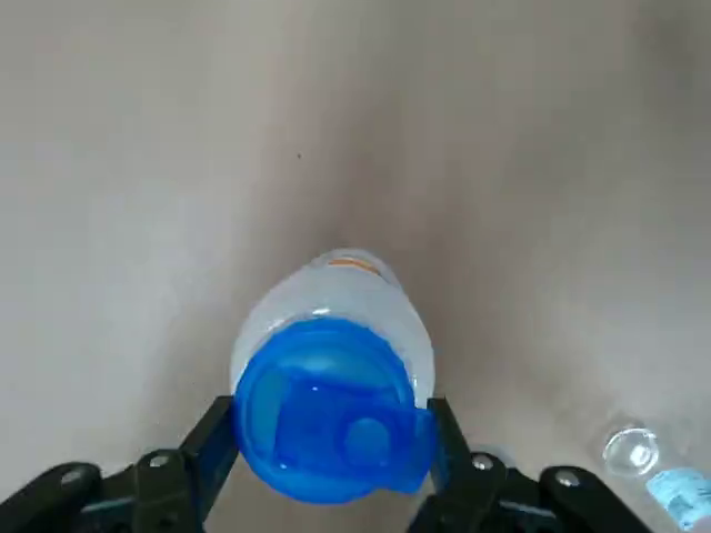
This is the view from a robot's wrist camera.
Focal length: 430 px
gripper aperture needed for the blue cap? Tell me briefly.
Looks like 5.9 cm.
Give the depth of the blue cap relative to the camera. Tell me briefly.
Looks like 13.6 cm.
